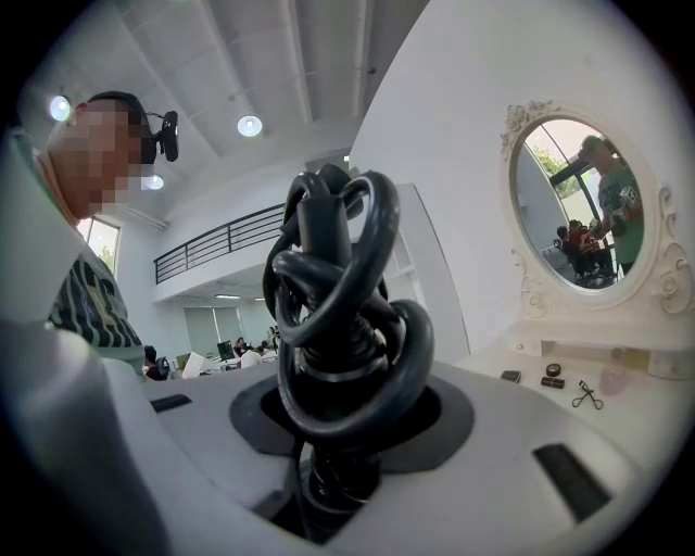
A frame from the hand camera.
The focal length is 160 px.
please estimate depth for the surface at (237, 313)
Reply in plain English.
The range from the camera to the surface at (237, 313) is 5687mm.
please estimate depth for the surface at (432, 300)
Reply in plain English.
The range from the camera to the surface at (432, 300) is 1059mm.
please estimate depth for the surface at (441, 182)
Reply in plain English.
The range from the camera to the surface at (441, 182) is 885mm.
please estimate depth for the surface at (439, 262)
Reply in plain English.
The range from the camera to the surface at (439, 262) is 1103mm.
